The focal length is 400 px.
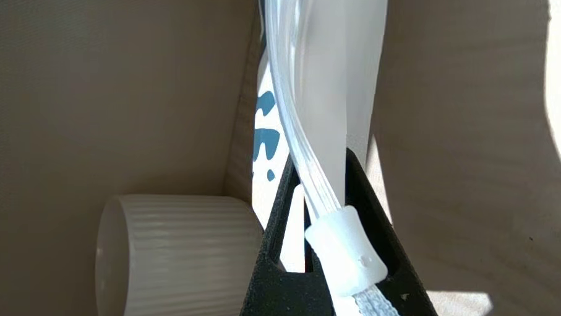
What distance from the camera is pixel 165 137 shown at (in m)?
0.30

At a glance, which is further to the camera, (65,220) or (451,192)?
(65,220)

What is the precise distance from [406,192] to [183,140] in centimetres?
18.4

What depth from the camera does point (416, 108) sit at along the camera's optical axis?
19.0cm

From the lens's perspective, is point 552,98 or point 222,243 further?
point 222,243

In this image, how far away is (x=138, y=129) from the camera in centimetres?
29.1

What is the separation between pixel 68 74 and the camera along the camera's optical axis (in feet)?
0.85

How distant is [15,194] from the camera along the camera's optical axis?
26.1 centimetres

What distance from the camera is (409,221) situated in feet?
0.62

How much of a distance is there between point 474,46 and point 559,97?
41mm

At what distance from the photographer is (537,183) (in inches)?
5.74

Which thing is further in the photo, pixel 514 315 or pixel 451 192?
pixel 451 192

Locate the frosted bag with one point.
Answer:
(338, 59)

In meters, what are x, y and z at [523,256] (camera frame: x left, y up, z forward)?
(-0.091, -0.037, 0.148)

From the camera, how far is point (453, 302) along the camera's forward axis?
0.17 m

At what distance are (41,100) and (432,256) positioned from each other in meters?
0.24

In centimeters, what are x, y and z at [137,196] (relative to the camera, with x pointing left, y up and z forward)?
(9.2, -2.5, 25.8)

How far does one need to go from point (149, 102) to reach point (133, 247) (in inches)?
4.42
